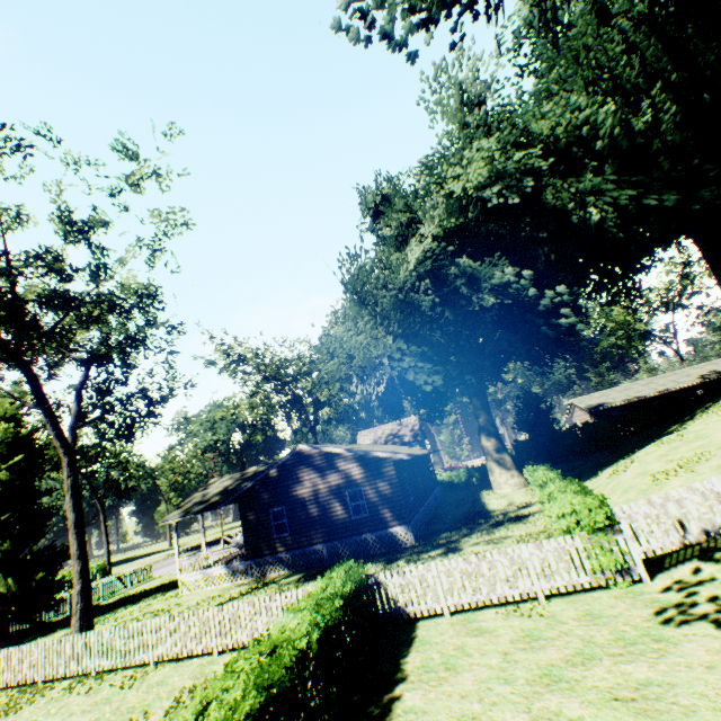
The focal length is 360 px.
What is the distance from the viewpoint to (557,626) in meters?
8.05

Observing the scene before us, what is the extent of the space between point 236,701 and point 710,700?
6.74 metres

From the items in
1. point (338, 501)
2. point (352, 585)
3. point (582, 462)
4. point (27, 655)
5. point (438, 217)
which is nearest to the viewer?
point (352, 585)

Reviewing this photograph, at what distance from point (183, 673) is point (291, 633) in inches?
266

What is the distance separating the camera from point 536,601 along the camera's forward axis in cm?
950

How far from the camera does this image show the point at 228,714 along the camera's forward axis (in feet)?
15.8

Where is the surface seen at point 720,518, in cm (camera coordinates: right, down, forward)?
(871, 383, 872)

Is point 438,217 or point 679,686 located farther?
point 438,217

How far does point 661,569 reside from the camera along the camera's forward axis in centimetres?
927

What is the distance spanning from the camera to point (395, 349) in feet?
90.1

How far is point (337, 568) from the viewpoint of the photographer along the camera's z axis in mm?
10977

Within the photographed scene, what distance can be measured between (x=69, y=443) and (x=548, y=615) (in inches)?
784

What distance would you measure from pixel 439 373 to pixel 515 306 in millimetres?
6608

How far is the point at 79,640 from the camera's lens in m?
13.0

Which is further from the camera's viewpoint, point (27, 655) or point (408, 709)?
point (27, 655)

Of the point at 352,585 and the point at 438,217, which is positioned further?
the point at 438,217

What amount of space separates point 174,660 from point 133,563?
55072 millimetres

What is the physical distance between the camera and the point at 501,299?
19.5 meters

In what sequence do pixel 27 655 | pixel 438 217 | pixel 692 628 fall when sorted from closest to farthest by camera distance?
1. pixel 692 628
2. pixel 27 655
3. pixel 438 217

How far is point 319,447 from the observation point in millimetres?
21188

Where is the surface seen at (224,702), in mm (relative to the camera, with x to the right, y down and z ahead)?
(-1939, 4883, 5148)

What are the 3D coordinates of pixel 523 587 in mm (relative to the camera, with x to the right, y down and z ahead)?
(4311, 6012, 9547)

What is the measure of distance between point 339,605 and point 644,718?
554 centimetres
